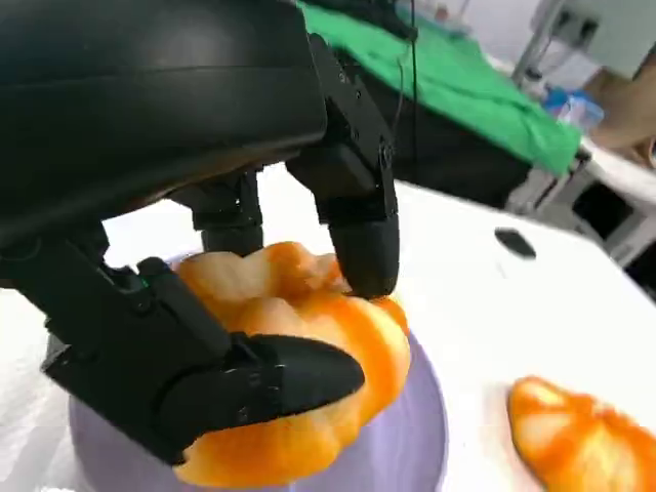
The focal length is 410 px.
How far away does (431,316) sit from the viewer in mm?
349

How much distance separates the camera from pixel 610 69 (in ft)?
3.17

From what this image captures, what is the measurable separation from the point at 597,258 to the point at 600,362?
0.26 m

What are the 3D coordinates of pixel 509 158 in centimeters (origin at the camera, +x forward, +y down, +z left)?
(72.0, -16.0, -31.6)

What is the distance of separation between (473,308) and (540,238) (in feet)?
0.84

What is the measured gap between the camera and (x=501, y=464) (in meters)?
0.26

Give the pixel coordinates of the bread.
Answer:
(381, 350)

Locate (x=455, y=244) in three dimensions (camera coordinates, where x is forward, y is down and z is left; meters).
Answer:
(0.466, -0.004, -0.141)

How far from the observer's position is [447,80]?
711 millimetres

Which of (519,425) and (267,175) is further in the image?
(267,175)

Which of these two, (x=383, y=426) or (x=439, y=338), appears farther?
(x=439, y=338)

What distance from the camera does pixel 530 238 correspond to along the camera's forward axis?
0.56m

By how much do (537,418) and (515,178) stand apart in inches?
22.83

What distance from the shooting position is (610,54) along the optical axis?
0.97 m

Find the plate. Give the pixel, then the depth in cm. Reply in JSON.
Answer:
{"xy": [410, 451], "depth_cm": 22.8}

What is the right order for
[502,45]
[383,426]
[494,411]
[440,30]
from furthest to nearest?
[502,45] > [440,30] > [494,411] > [383,426]

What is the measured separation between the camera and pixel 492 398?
0.30m

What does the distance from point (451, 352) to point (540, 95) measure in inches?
48.38

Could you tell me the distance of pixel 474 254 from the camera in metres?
0.46
